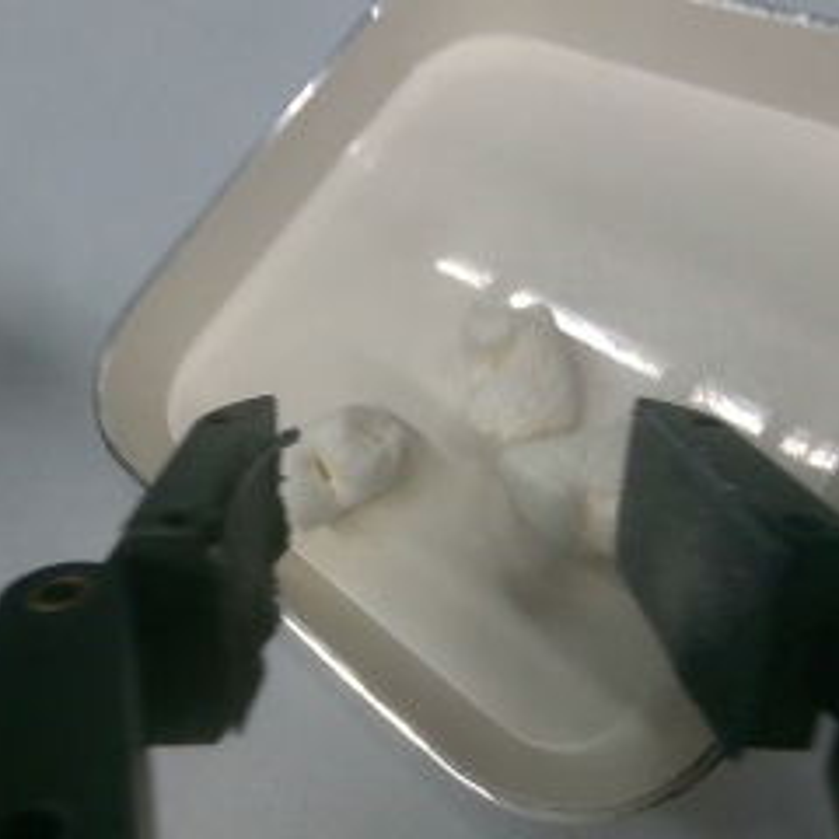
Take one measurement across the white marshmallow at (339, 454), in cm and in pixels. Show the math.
True size ≈ 2.0 cm
Edge pixels: (321, 418), (364, 502)
Apparent size = √((364 − 321)² + (502 − 418)²) = 94 px
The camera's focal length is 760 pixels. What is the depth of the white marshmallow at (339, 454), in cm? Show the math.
Distance = focal length × true size ÷ apparent size = 760 × 2.0 ÷ 94 = 16.2 cm
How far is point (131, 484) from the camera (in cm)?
18.5
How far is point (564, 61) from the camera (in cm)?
18.4
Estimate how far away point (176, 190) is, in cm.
22.0
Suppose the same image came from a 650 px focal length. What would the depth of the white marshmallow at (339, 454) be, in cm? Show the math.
Distance = focal length × true size ÷ apparent size = 650 × 2.0 ÷ 94 = 13.8 cm
